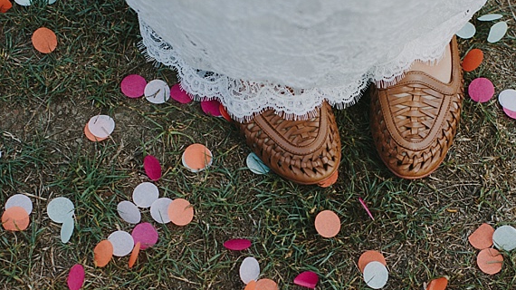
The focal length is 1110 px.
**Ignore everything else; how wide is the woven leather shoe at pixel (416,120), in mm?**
91 millimetres

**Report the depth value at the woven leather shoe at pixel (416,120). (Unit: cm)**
108.4 centimetres

